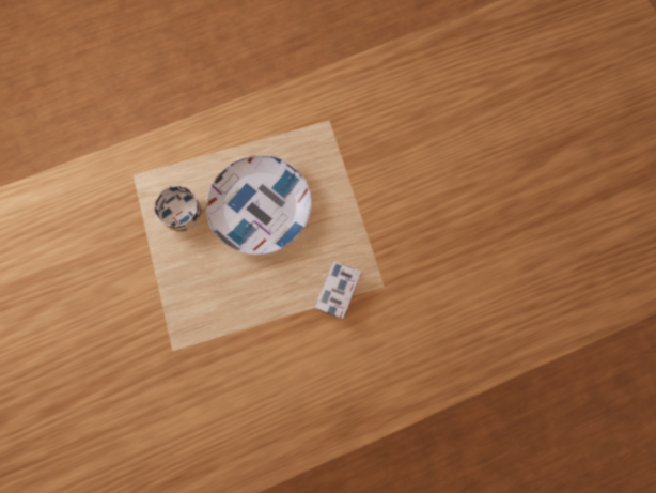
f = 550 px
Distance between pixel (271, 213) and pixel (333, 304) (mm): 223
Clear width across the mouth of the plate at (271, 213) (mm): 203
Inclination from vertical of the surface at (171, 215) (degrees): 90
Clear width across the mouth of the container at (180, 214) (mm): 81
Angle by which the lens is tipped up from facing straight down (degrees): 15
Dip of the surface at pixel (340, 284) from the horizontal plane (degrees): 0
